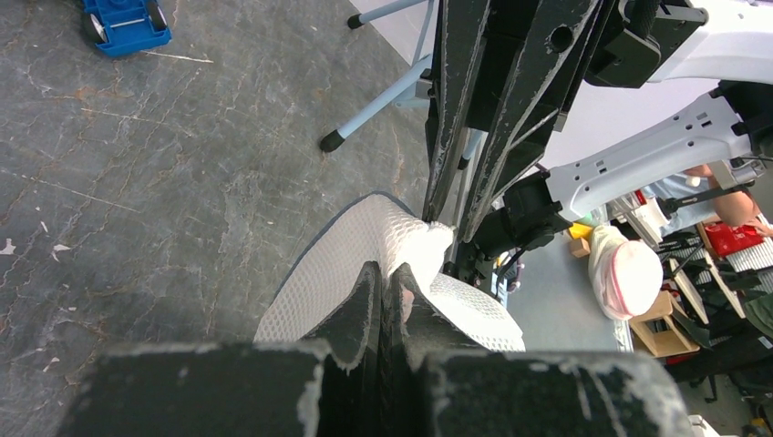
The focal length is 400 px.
true width of the bag at (623, 266): 160 millimetres
the fabric at (688, 218) range from camera: 1315 millimetres
the bag at (623, 266) range from camera: 812 millimetres
